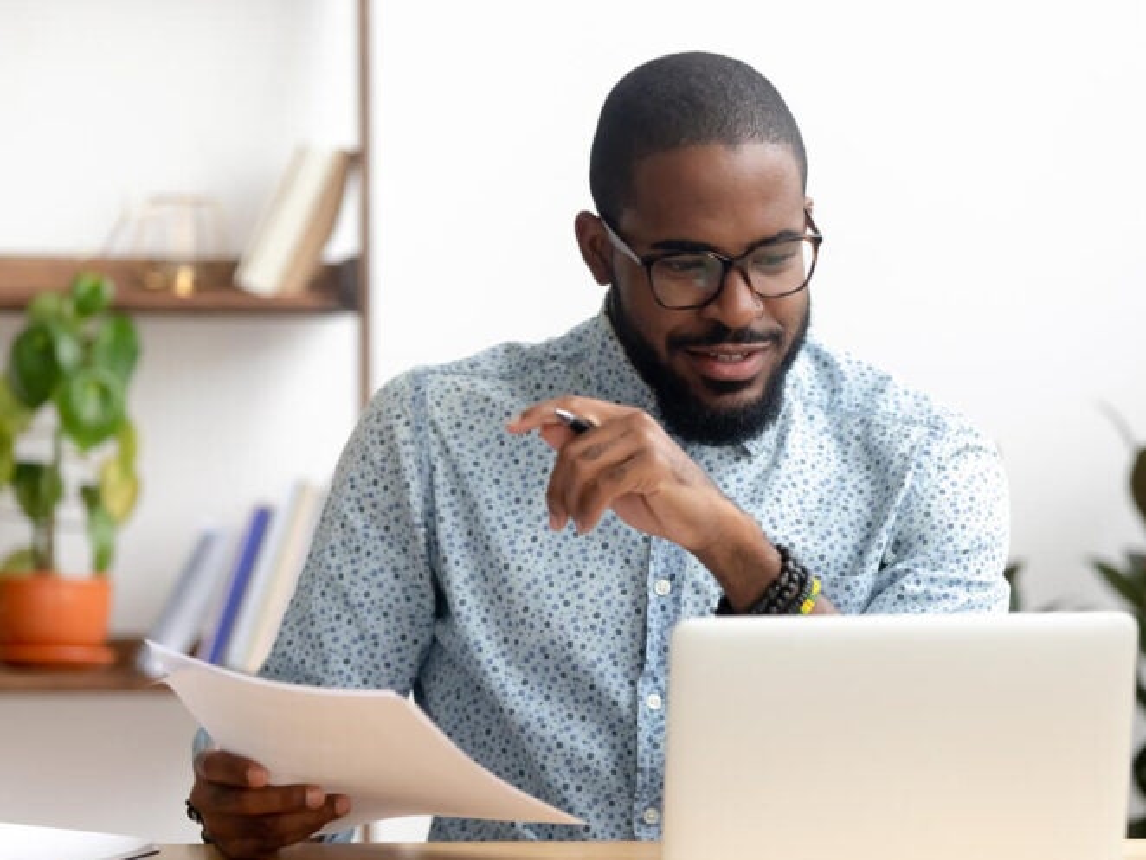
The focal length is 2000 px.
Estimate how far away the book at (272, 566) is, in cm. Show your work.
Edges: (312, 482), (242, 671)
True size ≈ 28.5 cm
Apparent size = √((312 − 242)² + (671 − 482)²) = 202 px
Depth = focal length × true size / apparent size = 2000 × 28.5 / 202 = 282.2 cm
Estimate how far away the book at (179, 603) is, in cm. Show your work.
Edges: (227, 530), (150, 678)
True size ≈ 24.2 cm
Apparent size = √((227 − 150)² + (678 − 530)²) = 167 px
Depth = focal length × true size / apparent size = 2000 × 24.2 / 167 = 289.8 cm
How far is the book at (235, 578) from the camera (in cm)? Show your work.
Edges: (265, 505), (210, 663)
True size ≈ 23.8 cm
Apparent size = √((265 − 210)² + (663 − 505)²) = 167 px
Depth = focal length × true size / apparent size = 2000 × 23.8 / 167 = 285.0 cm
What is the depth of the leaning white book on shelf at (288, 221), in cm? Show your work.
Edges: (335, 147), (263, 298)
True size ≈ 24.0 cm
Apparent size = √((335 − 263)² + (298 − 147)²) = 167 px
Depth = focal length × true size / apparent size = 2000 × 24.0 / 167 = 287.4 cm
